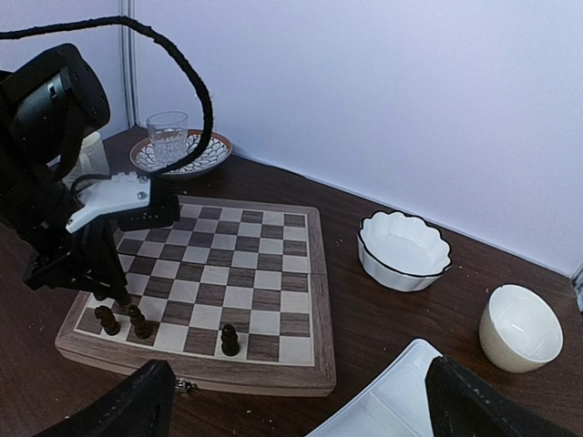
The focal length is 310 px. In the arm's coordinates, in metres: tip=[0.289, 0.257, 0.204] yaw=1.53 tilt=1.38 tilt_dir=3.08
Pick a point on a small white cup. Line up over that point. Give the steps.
Small white cup: pixel (521, 332)
Where the gripper would land: below the image
Offset right in the image ≈ 0.308 m
Offset up in the image ≈ 0.122 m
Image right, in the arm's axes = (cos(yaw), sin(yaw)) = (cos(1.53), sin(1.53)) = (0.041, 0.999)
Image up, in the arm's axes = (-sin(yaw), cos(yaw)) = (-0.999, 0.041)
Move = offset right × image right + offset up × image up = 0.308 × (0.041, 0.999) + 0.122 × (-0.999, 0.041) = (-0.109, 0.313) m
Goal = tip + move = (0.289, 0.257) + (-0.109, 0.313) = (0.180, 0.570) m
Length of the move = √((-0.109)² + 0.313²) = 0.331 m
Lined up to begin with (within 0.02 m)? 0.331 ≥ 0.02, so no
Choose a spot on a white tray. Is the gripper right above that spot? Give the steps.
White tray: pixel (392, 407)
Where the gripper would land: below the image
Offset right in the image ≈ 0.109 m
Offset up in the image ≈ 0.056 m
Image right, in the arm's axes = (cos(yaw), sin(yaw)) = (cos(1.53), sin(1.53)) = (0.041, 0.999)
Image up, in the arm's axes = (-sin(yaw), cos(yaw)) = (-0.999, 0.041)
Move = offset right × image right + offset up × image up = 0.109 × (0.041, 0.999) + 0.056 × (-0.999, 0.041) = (-0.051, 0.111) m
Goal = tip + move = (0.289, 0.257) + (-0.051, 0.111) = (0.238, 0.368) m
Length of the move = √((-0.051)² + 0.111²) = 0.122 m
Lined up (within 0.02 m)? 0.122 ≥ 0.02, so no
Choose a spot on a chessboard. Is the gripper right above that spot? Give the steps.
Chessboard: pixel (241, 264)
Where the gripper would land: below the image
Offset right in the image ≈ -0.052 m
Offset up in the image ≈ 0.222 m
Image right, in the arm's axes = (cos(yaw), sin(yaw)) = (cos(1.53), sin(1.53)) = (0.041, 0.999)
Image up, in the arm's axes = (-sin(yaw), cos(yaw)) = (-0.999, 0.041)
Move = offset right × image right + offset up × image up = -0.052 × (0.041, 0.999) + 0.222 × (-0.999, 0.041) = (-0.224, -0.043) m
Goal = tip + move = (0.289, 0.257) + (-0.224, -0.043) = (0.065, 0.214) m
Length of the move = √((-0.224)² + (-0.043)²) = 0.228 m
Lined up (within 0.02 m)? 0.228 ≥ 0.02, so no
